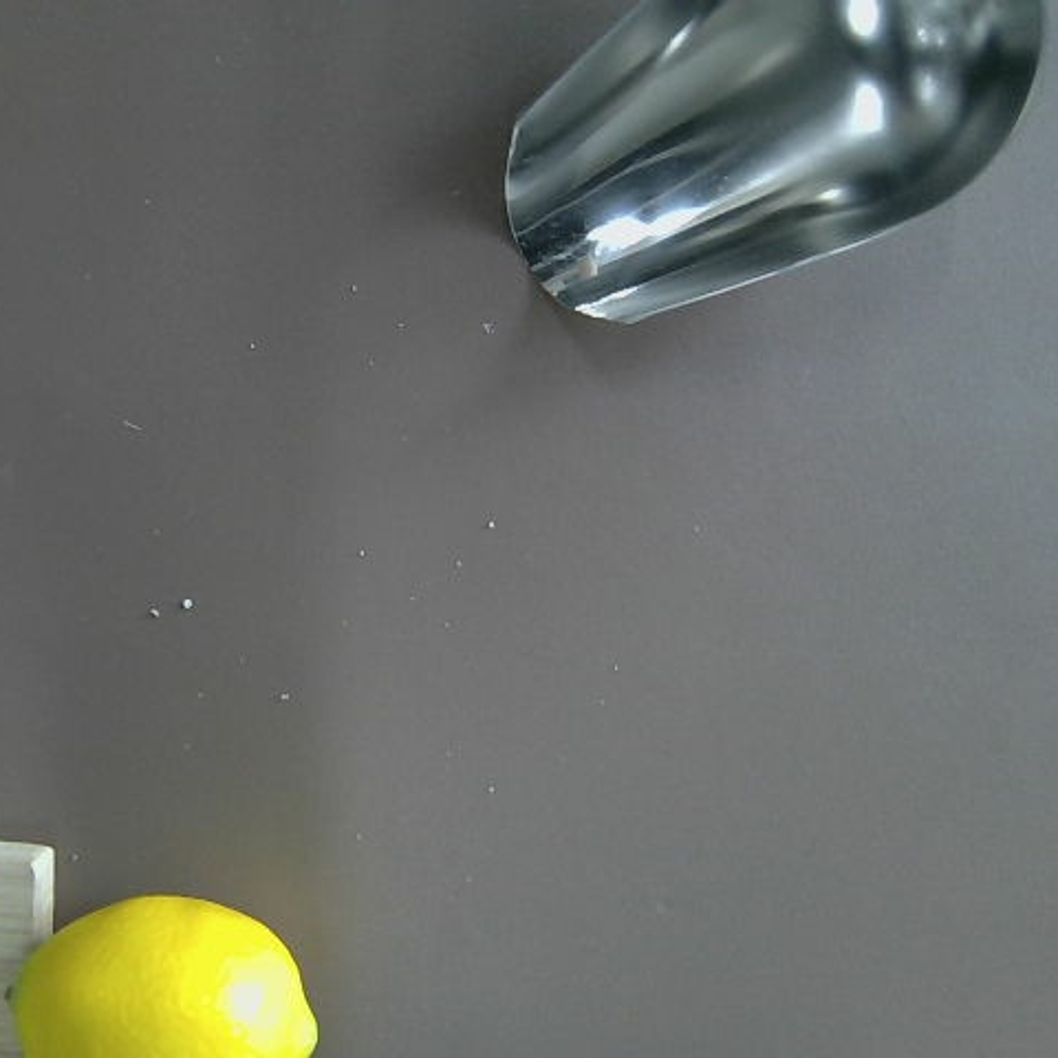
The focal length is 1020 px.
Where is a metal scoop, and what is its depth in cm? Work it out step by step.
Position in the image: (728, 142)
Opposite edges: (510, 160), (988, 160)
Span in the image = 988 − 510 = 478 px
Physical span ≈ 13.3 cm
Distance = focal length × physical span / span in the image = 1020 × 13.3 / 478 = 28.4 cm
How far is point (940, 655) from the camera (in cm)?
33.1
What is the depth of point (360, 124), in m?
0.327
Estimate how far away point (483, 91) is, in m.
0.325
